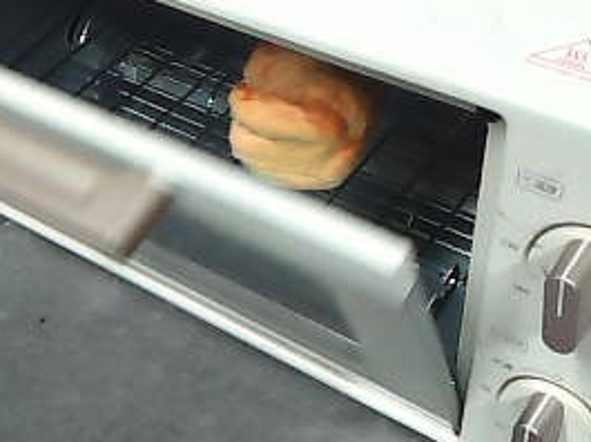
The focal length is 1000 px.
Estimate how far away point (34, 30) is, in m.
0.511
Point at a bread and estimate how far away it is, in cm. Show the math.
Position in the image: (304, 114)
Opposite edges: (231, 99), (364, 143)
Apparent size = sqrt((364 - 231)^2 + (143 - 99)^2) = 140 px
Real size: about 5.6 cm
Depth = focal length * real size / apparent size = 1000 * 5.6 / 140 = 40.0 cm
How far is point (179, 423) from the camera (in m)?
0.469
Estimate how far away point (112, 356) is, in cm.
49.9
